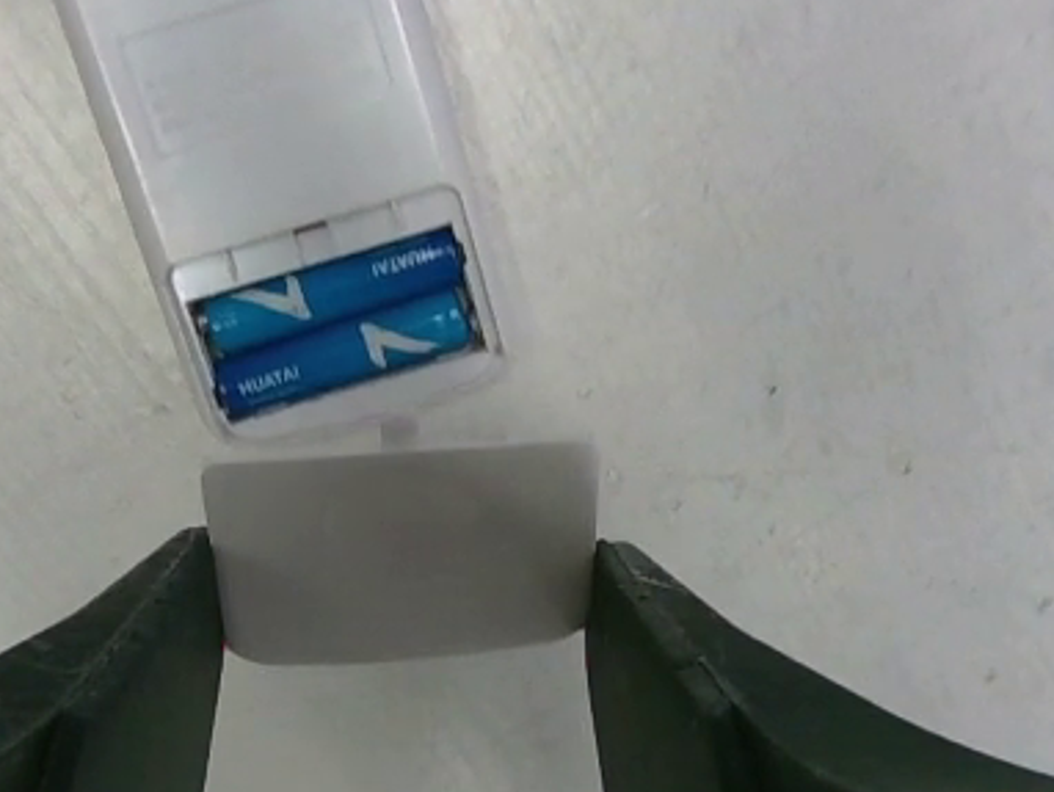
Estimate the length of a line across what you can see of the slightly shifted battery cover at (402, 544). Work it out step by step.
Real size: about 3.0 cm
Opposite edges: (397, 454), (410, 658)
Size in the image = sqrt((410 - 397)^2 + (658 - 454)^2) = 204 px
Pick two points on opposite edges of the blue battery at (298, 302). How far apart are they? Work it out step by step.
Real size: about 4.4 cm
Opposite edges: (205, 332), (460, 251)
Size in the image = sqrt((460 - 205)^2 + (332 - 251)^2) = 268 px
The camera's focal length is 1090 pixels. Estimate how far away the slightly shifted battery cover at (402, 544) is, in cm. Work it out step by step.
Depth = focal length * real size / size in the image = 1090 * 3.0 / 204 = 16.0 cm
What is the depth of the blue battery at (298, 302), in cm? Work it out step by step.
Depth = focal length * real size / size in the image = 1090 * 4.4 / 268 = 17.9 cm
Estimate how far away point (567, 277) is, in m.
0.19
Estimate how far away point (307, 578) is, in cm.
14.8
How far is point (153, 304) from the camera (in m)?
0.19
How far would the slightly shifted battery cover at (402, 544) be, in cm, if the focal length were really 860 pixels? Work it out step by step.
Depth = focal length * real size / size in the image = 860 * 3.0 / 204 = 12.6 cm
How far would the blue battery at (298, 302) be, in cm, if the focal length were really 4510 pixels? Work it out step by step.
Depth = focal length * real size / size in the image = 4510 * 4.4 / 268 = 74.0 cm
